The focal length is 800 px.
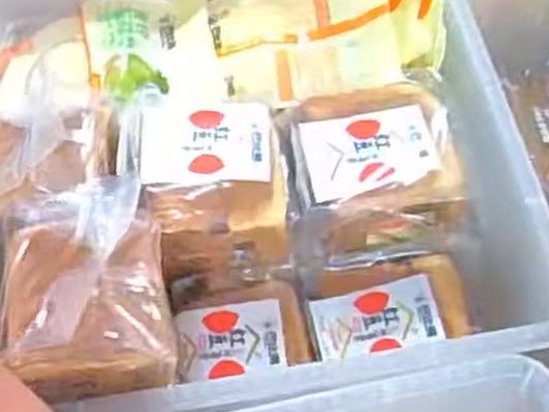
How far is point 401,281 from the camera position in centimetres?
44.5

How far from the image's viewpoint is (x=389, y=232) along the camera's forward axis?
453 millimetres

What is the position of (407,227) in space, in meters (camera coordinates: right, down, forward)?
(0.075, 0.012, 0.453)

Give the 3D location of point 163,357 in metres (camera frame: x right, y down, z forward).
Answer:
(-0.047, 0.064, 0.342)

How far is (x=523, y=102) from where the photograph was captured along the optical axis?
53.2 centimetres

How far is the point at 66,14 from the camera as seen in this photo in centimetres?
51.8

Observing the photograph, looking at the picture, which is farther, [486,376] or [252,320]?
[252,320]

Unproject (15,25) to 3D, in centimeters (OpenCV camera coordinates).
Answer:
(-16.8, -11.7, 52.1)

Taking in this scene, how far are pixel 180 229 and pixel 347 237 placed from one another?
3.73 inches

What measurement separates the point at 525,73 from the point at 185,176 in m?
0.259

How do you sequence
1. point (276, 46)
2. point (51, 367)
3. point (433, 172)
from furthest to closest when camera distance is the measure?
point (276, 46), point (433, 172), point (51, 367)

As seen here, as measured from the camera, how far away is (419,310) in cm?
44.1

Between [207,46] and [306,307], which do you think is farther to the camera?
[207,46]

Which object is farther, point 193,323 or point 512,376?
point 193,323

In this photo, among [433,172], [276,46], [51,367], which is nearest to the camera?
[51,367]

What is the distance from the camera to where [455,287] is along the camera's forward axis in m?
0.448

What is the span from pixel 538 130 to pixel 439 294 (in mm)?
139

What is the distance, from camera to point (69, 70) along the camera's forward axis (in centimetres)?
48.6

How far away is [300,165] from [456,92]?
9.5 cm

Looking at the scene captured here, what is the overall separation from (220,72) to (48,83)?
10.3cm

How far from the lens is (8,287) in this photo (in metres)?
0.348

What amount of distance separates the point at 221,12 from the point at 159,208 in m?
0.163

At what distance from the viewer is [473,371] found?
349mm
